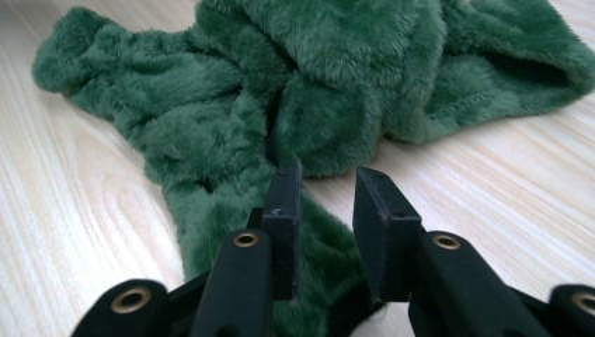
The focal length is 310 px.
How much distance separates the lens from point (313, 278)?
9.9 cm

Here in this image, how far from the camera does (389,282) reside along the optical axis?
73mm

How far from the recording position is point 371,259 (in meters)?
0.079

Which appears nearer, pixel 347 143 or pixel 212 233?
pixel 212 233

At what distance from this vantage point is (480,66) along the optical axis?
6.62 inches

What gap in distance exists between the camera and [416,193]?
150 mm

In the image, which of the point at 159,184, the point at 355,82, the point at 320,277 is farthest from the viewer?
the point at 159,184

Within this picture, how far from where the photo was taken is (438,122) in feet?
0.531

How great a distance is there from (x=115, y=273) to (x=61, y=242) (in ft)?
0.116

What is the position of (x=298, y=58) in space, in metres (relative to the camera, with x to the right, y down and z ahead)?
(0.000, -0.050, 0.138)

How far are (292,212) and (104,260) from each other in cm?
11.9

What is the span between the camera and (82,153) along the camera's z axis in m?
0.172

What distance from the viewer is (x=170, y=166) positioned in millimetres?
139

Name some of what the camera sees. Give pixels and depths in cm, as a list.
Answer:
- fuzzy cloth [316,91]: 14.0 cm

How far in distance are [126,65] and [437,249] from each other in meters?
0.184

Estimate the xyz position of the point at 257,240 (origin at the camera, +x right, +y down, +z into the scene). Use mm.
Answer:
(-9, 16, 67)

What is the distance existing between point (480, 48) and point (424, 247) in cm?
15.1

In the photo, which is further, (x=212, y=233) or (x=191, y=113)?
(x=191, y=113)
